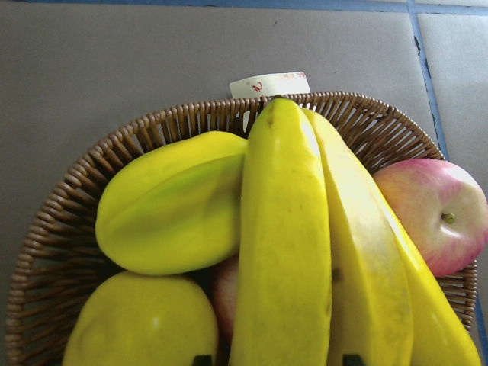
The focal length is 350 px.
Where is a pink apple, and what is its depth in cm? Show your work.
Location: (438, 201)
Opposite edges: (412, 159), (474, 258)
Size in pixels = √((474 − 412)² + (258 − 159)²) = 117 px
True size ≈ 7.4 cm
Distance = focal length × true size ÷ size in pixels = 350 × 7.4 ÷ 117 = 22.1 cm
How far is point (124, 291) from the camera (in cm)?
16.1
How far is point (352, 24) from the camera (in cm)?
31.2
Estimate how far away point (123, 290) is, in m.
0.162
